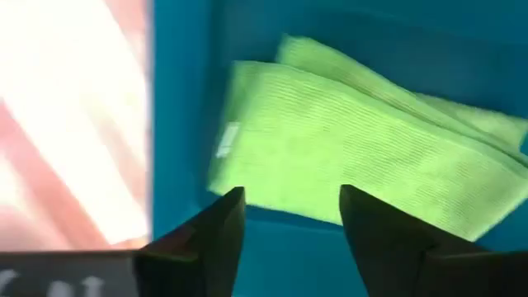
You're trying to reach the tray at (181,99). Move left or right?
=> left
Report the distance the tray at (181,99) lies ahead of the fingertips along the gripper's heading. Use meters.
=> 0.059 m
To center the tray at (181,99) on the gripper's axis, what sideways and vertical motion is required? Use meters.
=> 0.059 m to the left; 0.031 m up
